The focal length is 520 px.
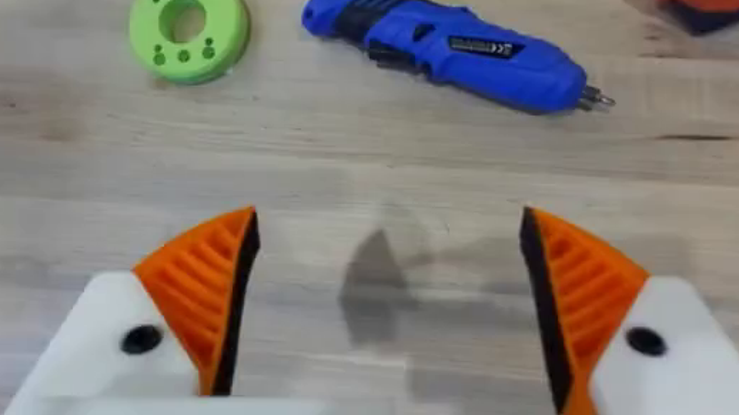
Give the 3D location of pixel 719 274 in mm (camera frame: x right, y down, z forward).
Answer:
(244, 47, 356)

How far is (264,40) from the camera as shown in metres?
0.41

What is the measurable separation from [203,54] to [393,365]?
10.57 inches

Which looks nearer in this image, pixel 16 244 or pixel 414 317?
pixel 414 317

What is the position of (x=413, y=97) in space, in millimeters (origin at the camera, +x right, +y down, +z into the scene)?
(33, -83, 392)

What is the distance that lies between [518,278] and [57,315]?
347 mm

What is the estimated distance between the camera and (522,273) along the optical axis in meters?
0.37

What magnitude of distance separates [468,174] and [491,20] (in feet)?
0.39

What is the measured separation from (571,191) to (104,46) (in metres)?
0.38

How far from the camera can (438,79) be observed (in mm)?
369

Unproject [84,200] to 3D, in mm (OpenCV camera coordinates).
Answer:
(-221, -6, 413)

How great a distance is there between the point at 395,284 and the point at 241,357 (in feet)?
0.41

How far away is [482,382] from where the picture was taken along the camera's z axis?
36.7 centimetres

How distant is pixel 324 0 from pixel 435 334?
0.823 ft

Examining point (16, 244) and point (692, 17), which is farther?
point (16, 244)

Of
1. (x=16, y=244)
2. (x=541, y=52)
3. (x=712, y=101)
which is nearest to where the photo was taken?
(x=541, y=52)

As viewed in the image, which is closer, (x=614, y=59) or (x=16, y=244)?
(x=614, y=59)

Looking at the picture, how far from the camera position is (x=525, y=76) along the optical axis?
0.34m

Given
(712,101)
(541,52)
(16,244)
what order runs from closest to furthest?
(541,52), (712,101), (16,244)

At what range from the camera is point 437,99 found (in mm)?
389

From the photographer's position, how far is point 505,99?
362 millimetres

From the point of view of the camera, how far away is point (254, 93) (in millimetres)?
406

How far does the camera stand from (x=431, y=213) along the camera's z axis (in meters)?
0.38
